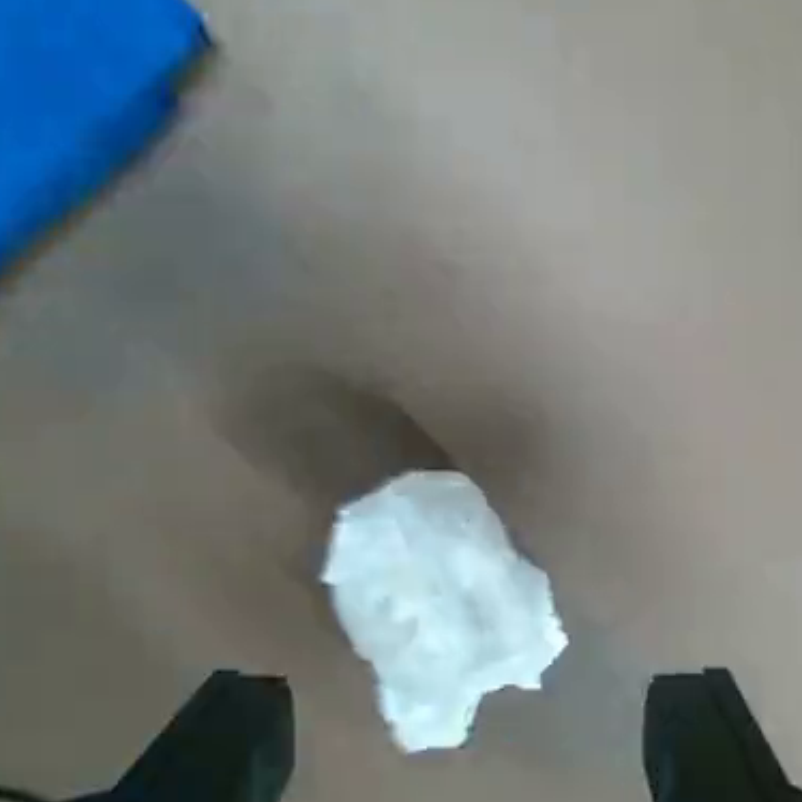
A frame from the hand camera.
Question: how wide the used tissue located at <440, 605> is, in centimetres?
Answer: 6.2 cm.

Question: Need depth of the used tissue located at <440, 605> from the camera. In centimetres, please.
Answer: 26.0 cm.

